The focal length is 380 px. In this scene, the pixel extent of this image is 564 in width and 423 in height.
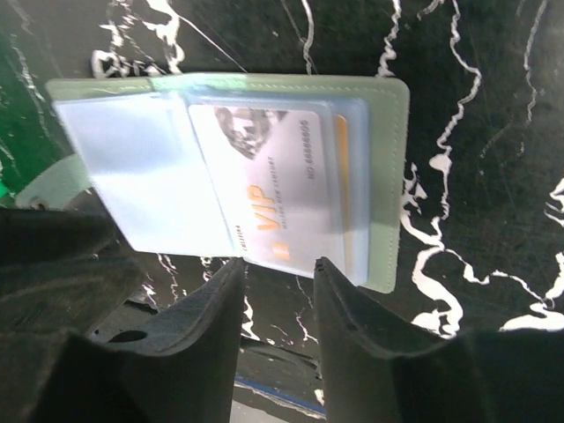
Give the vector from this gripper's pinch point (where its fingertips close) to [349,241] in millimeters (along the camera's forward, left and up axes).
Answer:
(16, -37, 6)

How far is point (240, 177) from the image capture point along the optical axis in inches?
6.40

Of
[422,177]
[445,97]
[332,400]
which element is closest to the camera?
[332,400]

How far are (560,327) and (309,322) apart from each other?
0.432ft

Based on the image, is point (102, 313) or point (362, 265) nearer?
point (102, 313)

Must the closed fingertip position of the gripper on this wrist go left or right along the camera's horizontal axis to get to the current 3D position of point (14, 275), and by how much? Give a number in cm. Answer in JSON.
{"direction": "left", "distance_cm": 7.0}

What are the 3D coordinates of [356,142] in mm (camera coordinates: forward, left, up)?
(132, -26, 24)

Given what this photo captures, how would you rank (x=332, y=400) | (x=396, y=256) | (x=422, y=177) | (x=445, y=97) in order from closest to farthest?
(x=332, y=400), (x=445, y=97), (x=422, y=177), (x=396, y=256)

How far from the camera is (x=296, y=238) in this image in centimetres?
17.4

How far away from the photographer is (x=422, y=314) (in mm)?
194

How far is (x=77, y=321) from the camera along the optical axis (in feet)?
0.43

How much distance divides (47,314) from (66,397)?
10.1 cm

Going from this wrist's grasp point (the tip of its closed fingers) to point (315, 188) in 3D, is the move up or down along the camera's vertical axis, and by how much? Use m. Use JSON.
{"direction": "up", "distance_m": 0.028}

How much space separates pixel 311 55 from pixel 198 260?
0.16m

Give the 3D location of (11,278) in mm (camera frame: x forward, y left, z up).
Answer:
(108, 78, -19)

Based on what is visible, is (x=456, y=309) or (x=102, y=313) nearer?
(x=102, y=313)

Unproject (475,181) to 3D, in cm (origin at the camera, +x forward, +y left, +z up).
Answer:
(13.6, -6.9, 1.1)

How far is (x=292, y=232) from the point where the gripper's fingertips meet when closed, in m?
0.03

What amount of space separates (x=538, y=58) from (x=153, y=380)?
12.1 cm

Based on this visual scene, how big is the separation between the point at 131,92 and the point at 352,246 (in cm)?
11.5

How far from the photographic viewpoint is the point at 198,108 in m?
0.15

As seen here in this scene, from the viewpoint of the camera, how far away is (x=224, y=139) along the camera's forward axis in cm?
15.2

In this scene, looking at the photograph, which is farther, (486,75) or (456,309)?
(456,309)

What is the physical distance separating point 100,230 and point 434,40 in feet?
0.46

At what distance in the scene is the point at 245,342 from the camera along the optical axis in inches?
12.32

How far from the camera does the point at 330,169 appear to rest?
0.14 metres

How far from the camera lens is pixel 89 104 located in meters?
0.16
